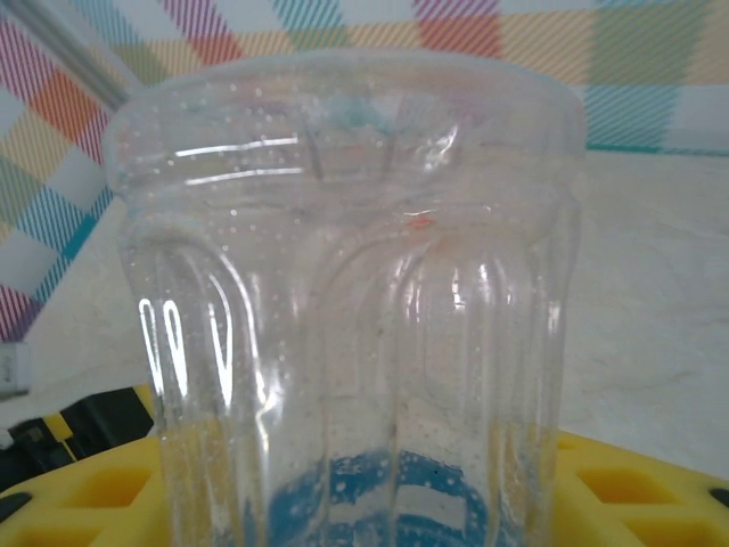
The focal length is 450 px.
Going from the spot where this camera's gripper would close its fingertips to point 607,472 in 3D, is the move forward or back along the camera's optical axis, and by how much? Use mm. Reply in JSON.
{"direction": "back", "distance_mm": 23}

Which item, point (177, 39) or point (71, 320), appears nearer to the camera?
point (177, 39)

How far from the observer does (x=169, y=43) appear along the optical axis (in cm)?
65.3

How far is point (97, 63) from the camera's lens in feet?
2.482

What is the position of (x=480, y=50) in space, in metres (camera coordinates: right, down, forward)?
(0.133, -0.246, 0.487)

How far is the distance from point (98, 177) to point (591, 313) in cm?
84.4

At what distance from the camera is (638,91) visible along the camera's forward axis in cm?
46.5

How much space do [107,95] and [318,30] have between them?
48.2cm

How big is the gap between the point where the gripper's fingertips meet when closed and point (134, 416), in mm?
321

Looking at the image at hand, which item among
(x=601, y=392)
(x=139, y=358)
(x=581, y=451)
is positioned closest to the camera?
(x=581, y=451)

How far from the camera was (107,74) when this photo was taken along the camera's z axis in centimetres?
77.7

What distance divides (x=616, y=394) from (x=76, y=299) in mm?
745

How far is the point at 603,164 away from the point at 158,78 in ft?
2.242

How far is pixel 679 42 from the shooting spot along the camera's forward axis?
40.9 cm

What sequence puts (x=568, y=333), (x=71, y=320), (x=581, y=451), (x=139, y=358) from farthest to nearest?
(x=71, y=320)
(x=139, y=358)
(x=568, y=333)
(x=581, y=451)

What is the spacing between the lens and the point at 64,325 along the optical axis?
682 mm

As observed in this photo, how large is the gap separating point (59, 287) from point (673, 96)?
2.889 ft

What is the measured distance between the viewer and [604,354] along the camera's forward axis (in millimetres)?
426

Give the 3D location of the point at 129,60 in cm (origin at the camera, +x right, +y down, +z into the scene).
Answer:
(-37.5, -34.9, 72.4)

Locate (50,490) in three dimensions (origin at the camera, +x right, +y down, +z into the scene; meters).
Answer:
(-0.045, 0.031, 0.064)

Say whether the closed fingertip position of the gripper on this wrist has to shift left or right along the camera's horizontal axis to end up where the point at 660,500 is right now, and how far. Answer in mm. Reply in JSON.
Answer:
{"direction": "right", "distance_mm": 42}

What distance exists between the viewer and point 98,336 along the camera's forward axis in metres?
0.649

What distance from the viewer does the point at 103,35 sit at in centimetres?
69.0

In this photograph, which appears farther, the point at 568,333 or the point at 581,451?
the point at 568,333

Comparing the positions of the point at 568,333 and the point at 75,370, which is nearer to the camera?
the point at 568,333

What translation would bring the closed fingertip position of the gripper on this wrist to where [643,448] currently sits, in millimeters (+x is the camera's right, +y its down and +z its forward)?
(244, 115, 290)

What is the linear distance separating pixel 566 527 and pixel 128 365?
649 mm
